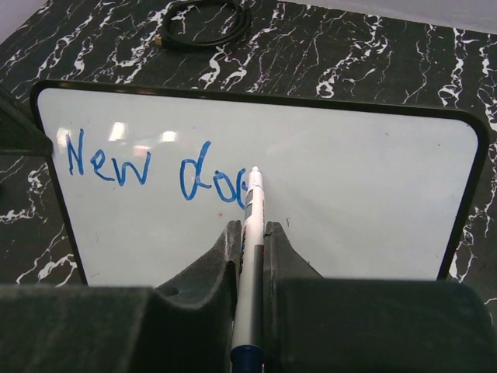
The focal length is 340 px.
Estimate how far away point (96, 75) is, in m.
0.511
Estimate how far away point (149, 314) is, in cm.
3.6
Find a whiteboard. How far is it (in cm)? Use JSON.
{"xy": [365, 167], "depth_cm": 20.7}
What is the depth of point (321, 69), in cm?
47.5
